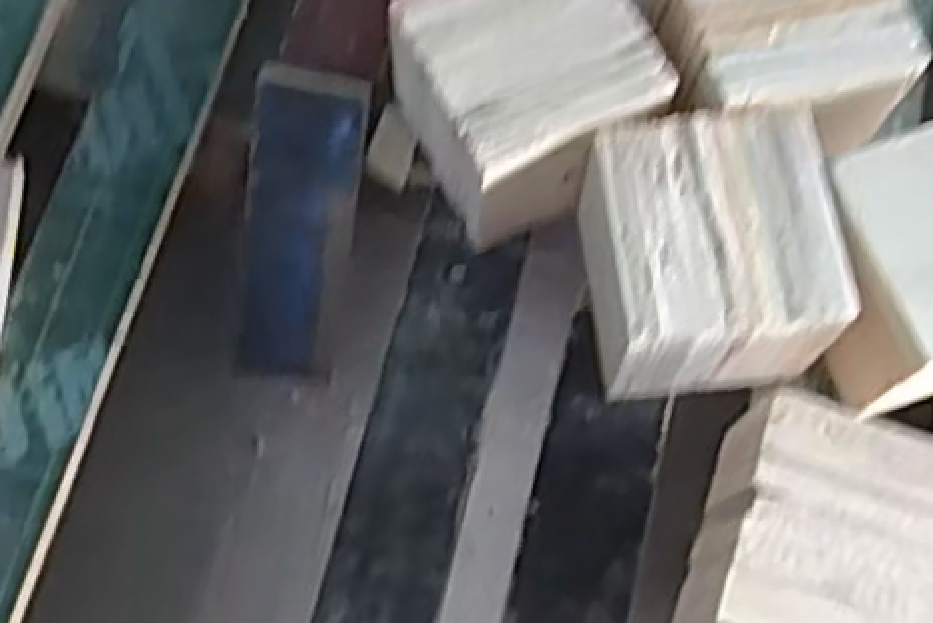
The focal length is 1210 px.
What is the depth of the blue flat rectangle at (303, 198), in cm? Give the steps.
Edges: (317, 71), (279, 376)
True size: about 15.8 cm
Size in the image = sqrt((317 - 279)^2 + (376 - 71)^2) = 307 px
Distance from the camera = focal length * true size / size in the image = 1210 * 15.8 / 307 = 62.3 cm
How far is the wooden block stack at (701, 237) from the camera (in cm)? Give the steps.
Edges: (718, 113), (718, 392)
True size: about 12.2 cm
Size in the image = 392 - 113 = 279 px
Distance from the camera = focal length * true size / size in the image = 1210 * 12.2 / 279 = 52.9 cm
